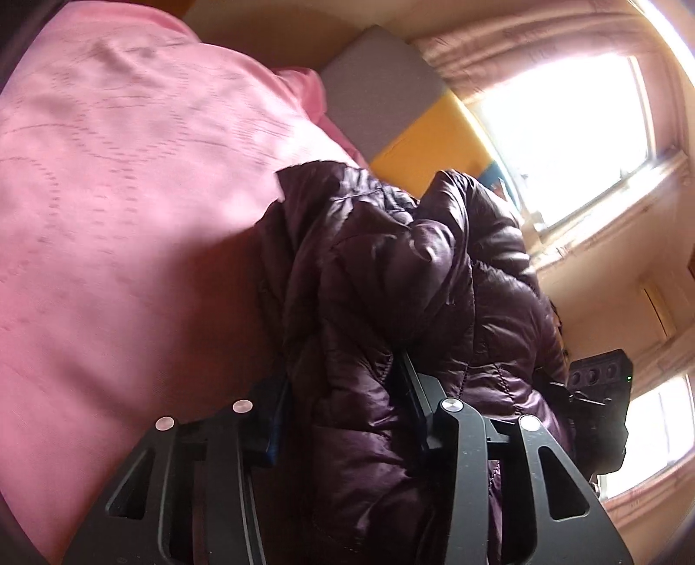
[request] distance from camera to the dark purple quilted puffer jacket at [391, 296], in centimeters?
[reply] 9.9
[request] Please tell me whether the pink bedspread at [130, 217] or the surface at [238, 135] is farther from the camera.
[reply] surface at [238, 135]
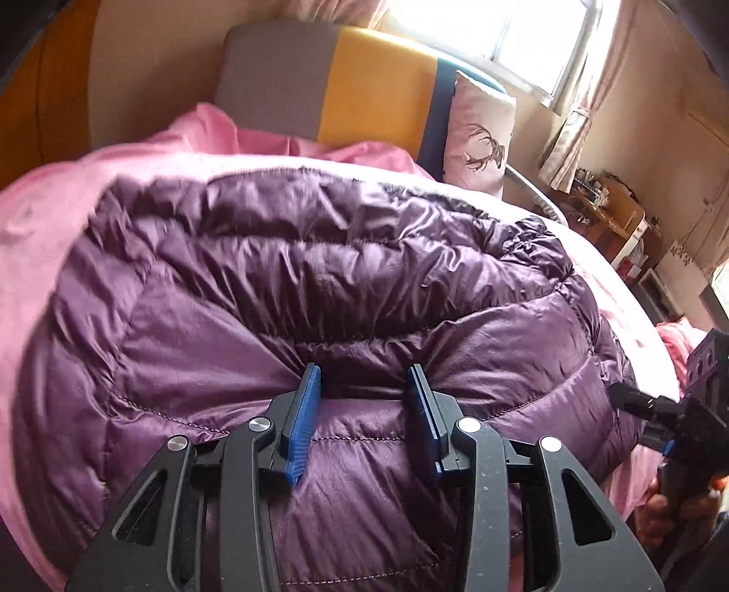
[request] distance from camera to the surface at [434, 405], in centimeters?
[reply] 9.2
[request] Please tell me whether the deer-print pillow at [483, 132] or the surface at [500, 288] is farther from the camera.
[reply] deer-print pillow at [483, 132]
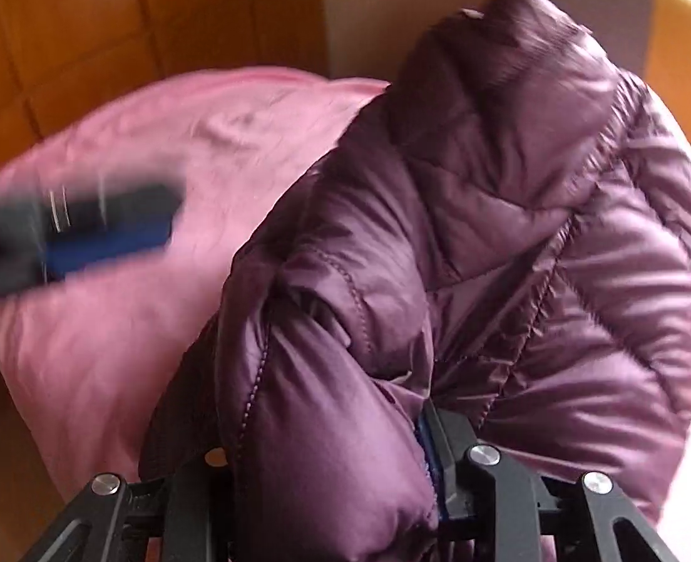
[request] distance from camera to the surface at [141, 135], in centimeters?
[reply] 54.8
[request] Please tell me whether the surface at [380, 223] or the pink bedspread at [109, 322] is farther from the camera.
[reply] pink bedspread at [109, 322]
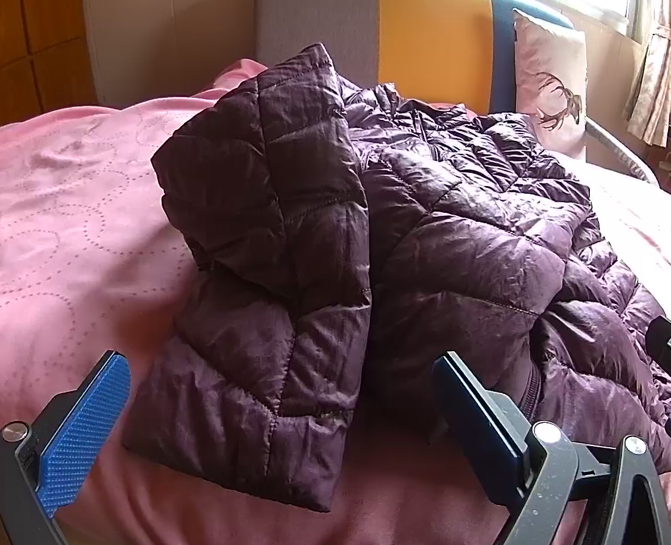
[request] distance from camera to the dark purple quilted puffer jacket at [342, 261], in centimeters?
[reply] 20.3
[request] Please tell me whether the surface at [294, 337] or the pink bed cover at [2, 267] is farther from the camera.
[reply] pink bed cover at [2, 267]
